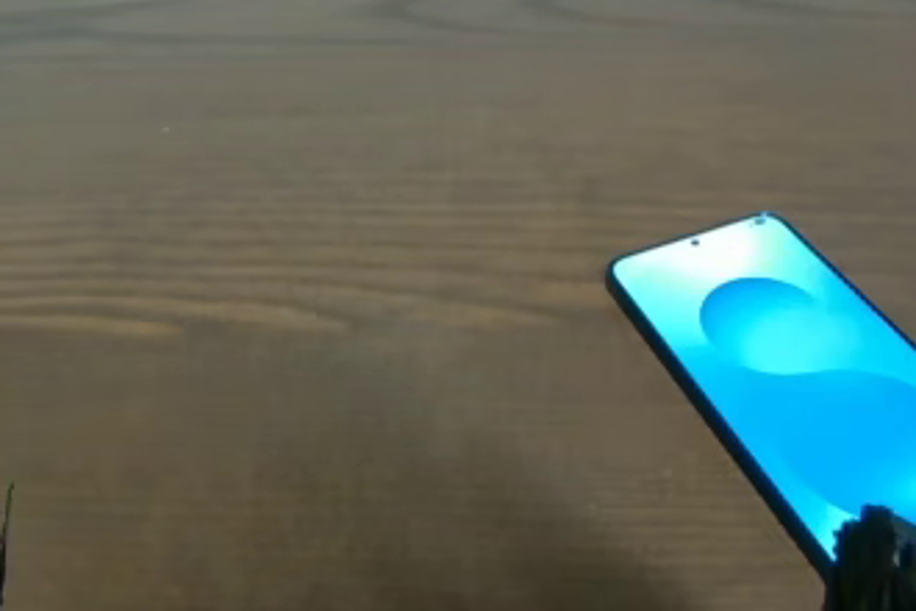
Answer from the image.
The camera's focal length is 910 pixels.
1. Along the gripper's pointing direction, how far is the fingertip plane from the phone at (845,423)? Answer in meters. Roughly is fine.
0.15 m
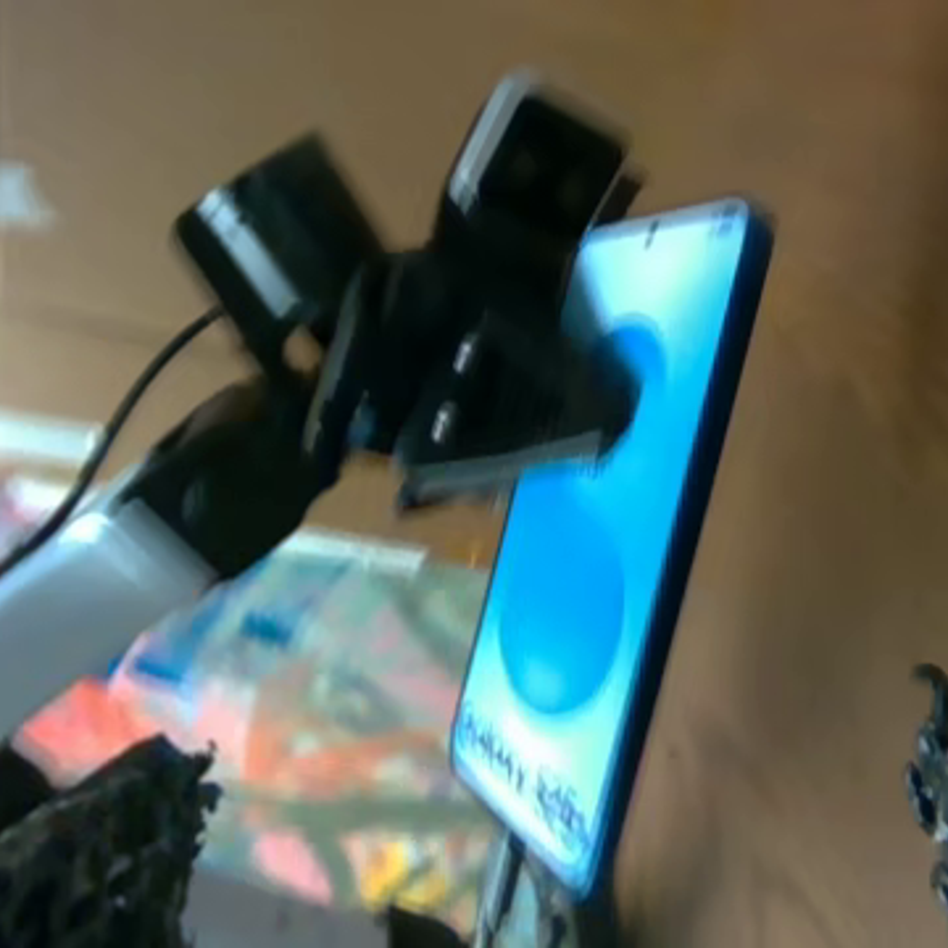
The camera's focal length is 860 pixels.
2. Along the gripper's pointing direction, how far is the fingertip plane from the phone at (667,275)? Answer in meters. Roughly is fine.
0.13 m
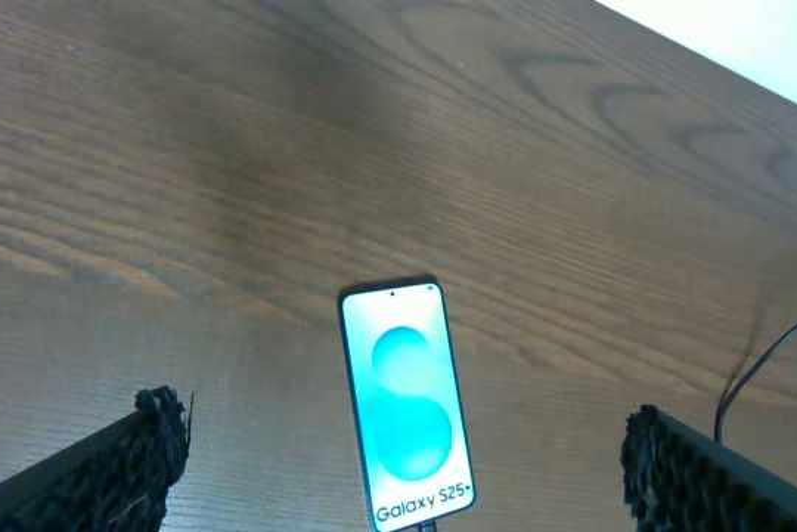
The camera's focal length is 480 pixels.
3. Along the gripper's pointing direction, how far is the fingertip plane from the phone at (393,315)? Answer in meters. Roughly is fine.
0.21 m
